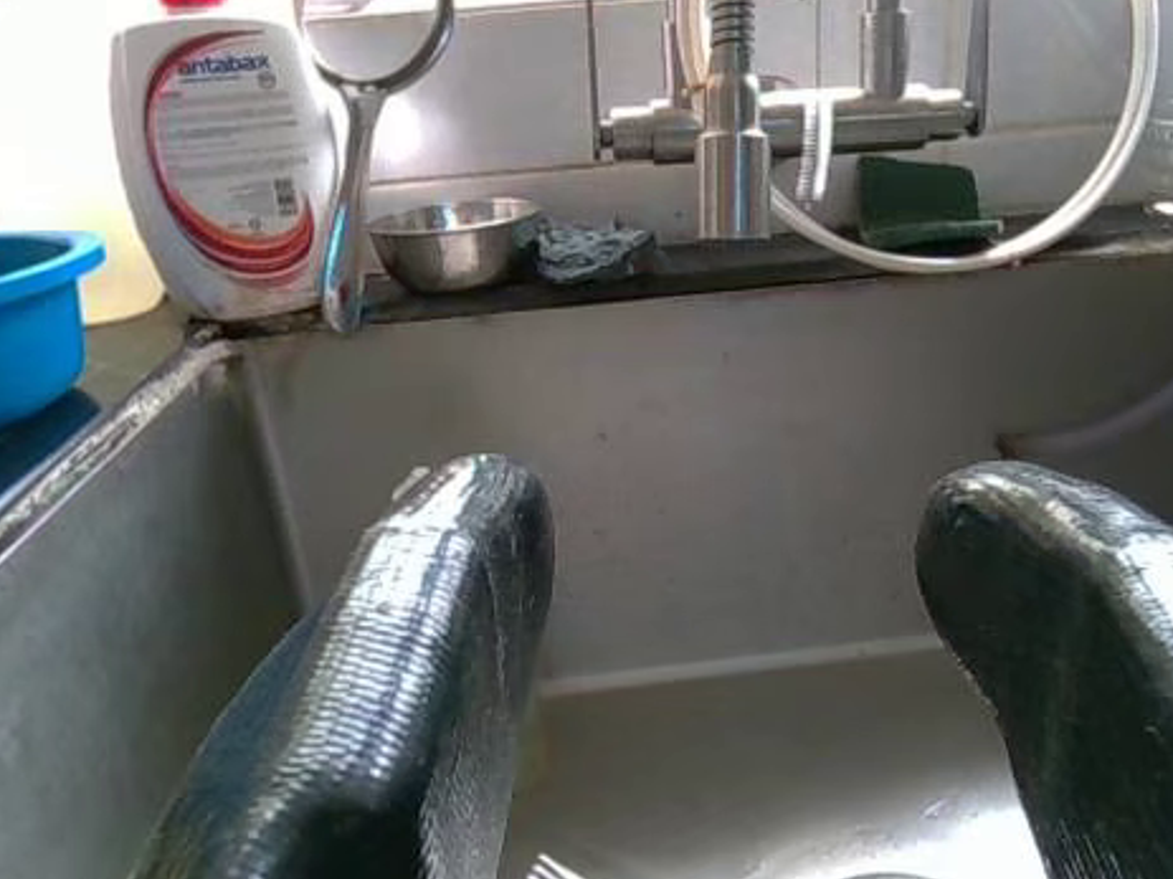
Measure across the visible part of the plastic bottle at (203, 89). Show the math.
Physical size: about 8.5 cm
Opposite edges: (113, 103), (313, 74)
Size in pixels = sqrt((313 - 113)^2 + (103 - 74)^2) = 202 px
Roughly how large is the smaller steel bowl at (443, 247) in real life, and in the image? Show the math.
Physical size: about 6.8 cm
Opposite edges: (378, 254), (522, 240)
Size in pixels = sqrt((522 - 378)^2 + (254 - 240)^2) = 145 px
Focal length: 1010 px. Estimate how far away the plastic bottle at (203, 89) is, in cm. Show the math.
Depth = focal length * physical size / size in pixels = 1010 * 8.5 / 202 = 42.5 cm
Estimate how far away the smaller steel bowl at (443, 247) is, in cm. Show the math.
Depth = focal length * physical size / size in pixels = 1010 * 6.8 / 145 = 47.4 cm
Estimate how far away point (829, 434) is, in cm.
53.3
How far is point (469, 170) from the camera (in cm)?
50.9
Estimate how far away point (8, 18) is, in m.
0.45
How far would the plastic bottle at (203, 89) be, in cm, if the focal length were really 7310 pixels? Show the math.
Depth = focal length * physical size / size in pixels = 7310 * 8.5 / 202 = 307.6 cm
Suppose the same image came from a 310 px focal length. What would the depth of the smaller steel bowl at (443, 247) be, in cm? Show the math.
Depth = focal length * physical size / size in pixels = 310 * 6.8 / 145 = 14.5 cm
